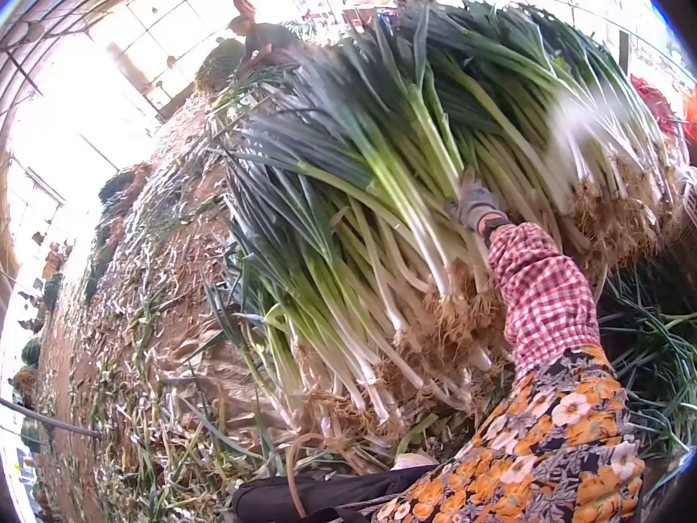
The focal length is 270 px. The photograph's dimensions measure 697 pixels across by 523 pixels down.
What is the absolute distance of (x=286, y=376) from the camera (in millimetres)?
804

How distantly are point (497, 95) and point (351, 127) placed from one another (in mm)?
386

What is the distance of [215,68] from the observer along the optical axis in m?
3.186

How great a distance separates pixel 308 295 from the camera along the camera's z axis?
2.231 ft

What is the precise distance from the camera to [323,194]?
648 millimetres

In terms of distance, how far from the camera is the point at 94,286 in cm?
174.5

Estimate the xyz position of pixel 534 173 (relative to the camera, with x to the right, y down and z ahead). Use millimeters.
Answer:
(421, -195, 471)

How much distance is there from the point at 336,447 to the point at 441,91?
102.6 centimetres

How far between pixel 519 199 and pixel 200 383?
1.292 meters

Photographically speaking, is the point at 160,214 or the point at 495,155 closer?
the point at 495,155

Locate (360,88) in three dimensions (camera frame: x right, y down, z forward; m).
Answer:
(0.035, -0.430, 0.567)

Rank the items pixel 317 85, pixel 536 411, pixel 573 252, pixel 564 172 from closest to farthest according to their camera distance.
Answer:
1. pixel 536 411
2. pixel 564 172
3. pixel 573 252
4. pixel 317 85

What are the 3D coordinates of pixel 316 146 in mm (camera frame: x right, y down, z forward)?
(-84, -307, 667)

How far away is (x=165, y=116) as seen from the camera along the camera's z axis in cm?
422.0

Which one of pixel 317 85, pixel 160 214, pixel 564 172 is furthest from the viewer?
pixel 160 214

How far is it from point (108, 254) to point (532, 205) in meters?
3.135

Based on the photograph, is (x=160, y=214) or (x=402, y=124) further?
(x=160, y=214)

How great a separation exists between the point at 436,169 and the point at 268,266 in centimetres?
48.9

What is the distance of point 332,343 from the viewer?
642 millimetres

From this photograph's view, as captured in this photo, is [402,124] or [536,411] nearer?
[536,411]

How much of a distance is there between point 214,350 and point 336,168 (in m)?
0.908

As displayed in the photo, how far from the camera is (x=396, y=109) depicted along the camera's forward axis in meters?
0.546

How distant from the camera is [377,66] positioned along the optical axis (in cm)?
56.8
